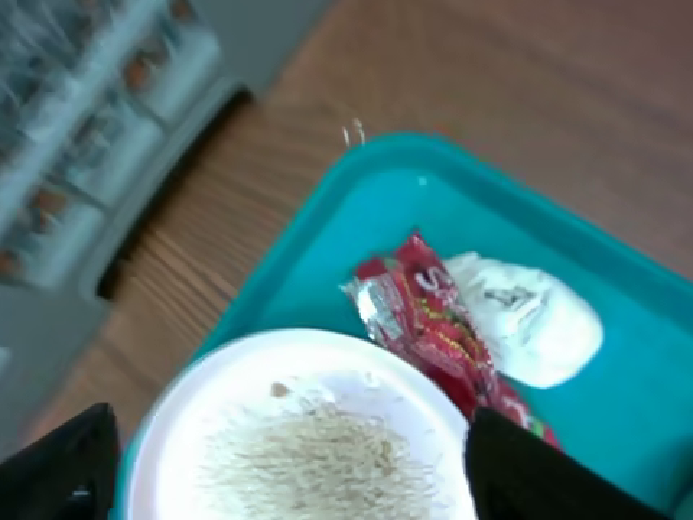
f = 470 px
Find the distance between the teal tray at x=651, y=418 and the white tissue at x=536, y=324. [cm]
8.0 centimetres
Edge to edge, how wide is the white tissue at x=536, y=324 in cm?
4.2 centimetres
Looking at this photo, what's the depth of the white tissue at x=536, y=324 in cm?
19.9 centimetres
